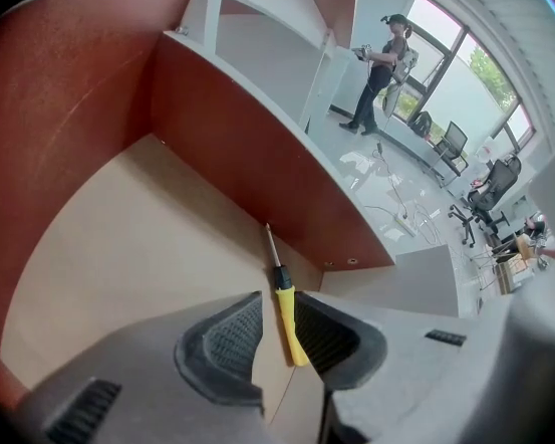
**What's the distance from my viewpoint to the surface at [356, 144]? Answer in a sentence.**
The camera sees the surface at [356, 144] at a depth of 1.52 m.

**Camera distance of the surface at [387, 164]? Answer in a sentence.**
The distance from the camera to the surface at [387, 164] is 1.50 m.

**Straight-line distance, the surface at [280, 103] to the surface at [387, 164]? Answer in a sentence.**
The surface at [280, 103] and the surface at [387, 164] are 1.67 m apart.

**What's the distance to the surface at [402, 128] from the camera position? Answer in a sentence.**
Seen from the camera, the surface at [402, 128] lies at a depth of 1.88 m.

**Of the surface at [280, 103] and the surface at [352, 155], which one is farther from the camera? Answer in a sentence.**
Given the surface at [352, 155] and the surface at [280, 103], the farther one from the lens is the surface at [352, 155].

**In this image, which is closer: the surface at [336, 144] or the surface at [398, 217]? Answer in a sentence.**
Looking at the surface at [336, 144] and the surface at [398, 217], what sits nearer the lens is the surface at [398, 217].

